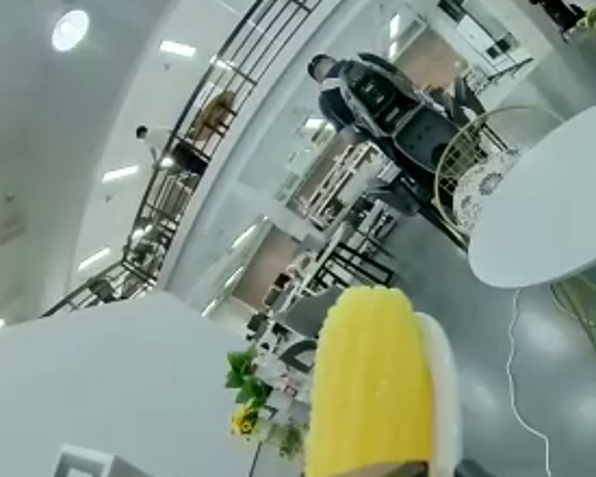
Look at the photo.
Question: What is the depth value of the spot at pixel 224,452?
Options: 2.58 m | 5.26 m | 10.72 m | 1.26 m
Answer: 2.58 m

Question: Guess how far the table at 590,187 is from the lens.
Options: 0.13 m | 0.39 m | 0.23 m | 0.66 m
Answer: 0.39 m

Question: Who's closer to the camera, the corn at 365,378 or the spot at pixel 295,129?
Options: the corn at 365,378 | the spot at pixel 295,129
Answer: the corn at 365,378

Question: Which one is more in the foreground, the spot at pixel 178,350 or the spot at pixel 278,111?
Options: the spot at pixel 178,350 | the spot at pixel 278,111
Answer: the spot at pixel 178,350

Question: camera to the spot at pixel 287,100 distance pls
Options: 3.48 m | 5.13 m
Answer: 5.13 m

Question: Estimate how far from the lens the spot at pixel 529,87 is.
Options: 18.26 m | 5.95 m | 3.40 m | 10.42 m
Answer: 3.40 m

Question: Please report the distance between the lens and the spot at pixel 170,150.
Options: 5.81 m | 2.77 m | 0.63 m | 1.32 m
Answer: 5.81 m

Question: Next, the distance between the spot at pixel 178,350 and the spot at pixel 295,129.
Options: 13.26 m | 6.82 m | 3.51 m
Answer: 3.51 m

